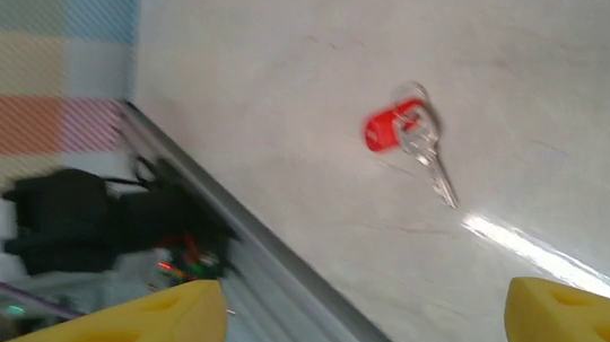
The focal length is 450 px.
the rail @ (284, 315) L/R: Left.
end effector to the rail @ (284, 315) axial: 6.5 inches.
